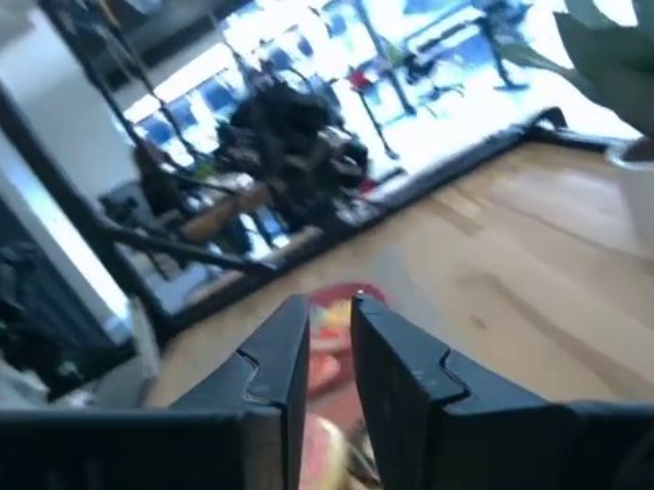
Q1. camera to point (412, 430) distance pls
A1. 0.072 metres.

Q2. Report the depth value at point (360, 91).
A2. 4.585 metres.

Q3. What is the distance between the camera and point (356, 468)?
A3. 0.310 metres.

Q4. How far away from the viewer does point (262, 267) sit?
A4. 0.798 metres.

Q5. Point (331, 55) is further than point (354, 459) by how much?
A5. 4.134 metres.

Q6. Can you tell how far point (635, 59) is from the camera?
A6. 0.355 metres.

Q7. Estimate the real-world distance between point (635, 59) and point (354, 459).
A7. 0.367 metres.

